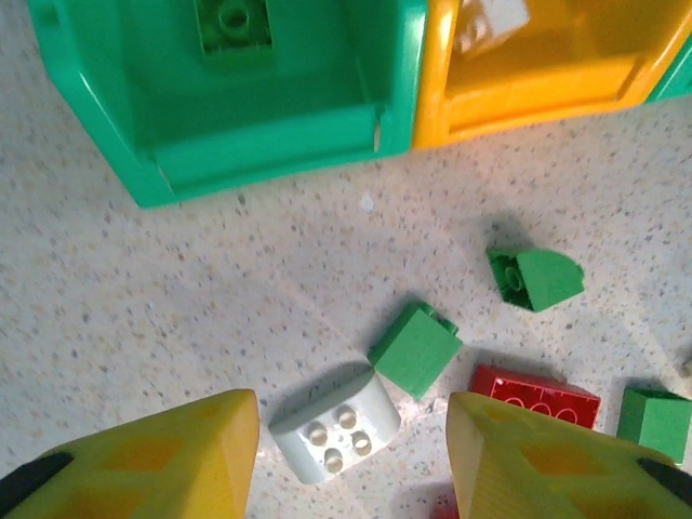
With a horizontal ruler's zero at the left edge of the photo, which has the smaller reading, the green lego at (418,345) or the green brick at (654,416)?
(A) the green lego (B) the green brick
A
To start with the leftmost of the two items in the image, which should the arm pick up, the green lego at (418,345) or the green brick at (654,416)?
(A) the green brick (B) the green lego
B
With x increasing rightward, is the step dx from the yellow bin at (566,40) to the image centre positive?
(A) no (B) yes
A
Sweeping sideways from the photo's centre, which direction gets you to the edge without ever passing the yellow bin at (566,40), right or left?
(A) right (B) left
B
